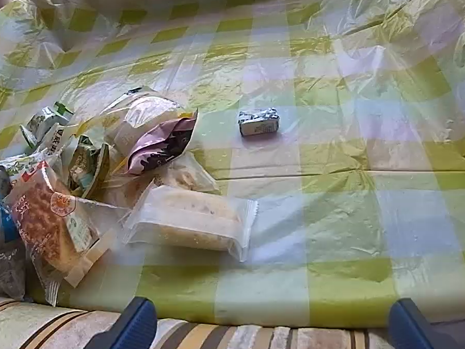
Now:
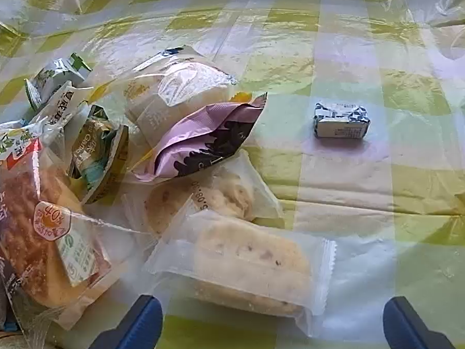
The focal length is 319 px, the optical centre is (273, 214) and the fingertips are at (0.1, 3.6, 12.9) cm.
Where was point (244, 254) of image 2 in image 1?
[189, 209]
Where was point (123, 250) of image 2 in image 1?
[110, 226]
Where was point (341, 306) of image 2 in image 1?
[264, 241]
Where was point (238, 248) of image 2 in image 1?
[184, 205]
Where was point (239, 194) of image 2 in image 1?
[186, 178]
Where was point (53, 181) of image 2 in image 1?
[59, 186]
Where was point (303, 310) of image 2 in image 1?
[232, 241]
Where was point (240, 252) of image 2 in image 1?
[186, 208]
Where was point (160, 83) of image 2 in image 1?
[127, 114]
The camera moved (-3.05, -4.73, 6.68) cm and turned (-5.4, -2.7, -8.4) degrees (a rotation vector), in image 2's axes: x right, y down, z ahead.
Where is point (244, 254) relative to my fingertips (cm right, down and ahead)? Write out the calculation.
Same point in image 1: (189, 209)
Lens distortion: small
Corrected for the turn = (189, 209) rotated by (5.4, 2.7, 8.4) degrees = (208, 168)
Parallax in y = 168 - 254 = -86 px
Pixels from centre = 168 - 214 = -46 px
Depth = (focal length * move down - pixels from centre * move ahead) / parallax = (319 * (-4.73) - (-46) * 6.68) / (-86) = (-1508.87 - (-307.28)) / (-86) = -1201.59 / (-86) = 14.0 cm
Right of the camera = (x - centre x) * depth / focal length = (244 - 273) * 14.0 / 319 = -1.3 cm
Down from the camera = (y - centre y) * depth / focal length = (254 - 214) * 14.0 / 319 = 1.8 cm
Offset = (right, down, depth) - fingertips = (-1.3, 1.8, 14.0) - (0.1, 3.6, 12.9) = (-1.4, -1.8, 1.1) cm
Would closing now pinch that exact spot? no
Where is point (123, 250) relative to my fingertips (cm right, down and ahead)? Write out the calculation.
Same point in image 1: (110, 226)
Lens distortion: significant, but it mostly cancels in the depth
Corrected for the turn = (110, 226) rotated by (5.4, 2.7, 8.4) degrees = (130, 174)
Parallax in y = 174 - 250 = -76 px
Pixels from centre = 174 - 214 = -40 px
Depth = (focal length * move down - pixels from centre * move ahead) / parallax = (319 * (-4.73) - (-40) * 6.68) / (-76) = (-1508.87 - (-267.2)) / (-76) = -1241.67 / (-76) = 16.3 cm
Right of the camera ~ -8.3 cm
Down from the camera ~ 2.0 cm
Offset = (right, down, depth) - fingertips = (-8.3, 2.0, 16.3) - (0.1, 3.6, 12.9) = (-8.4, -1.6, 3.4) cm
Would closing now pinch that exact spot? no
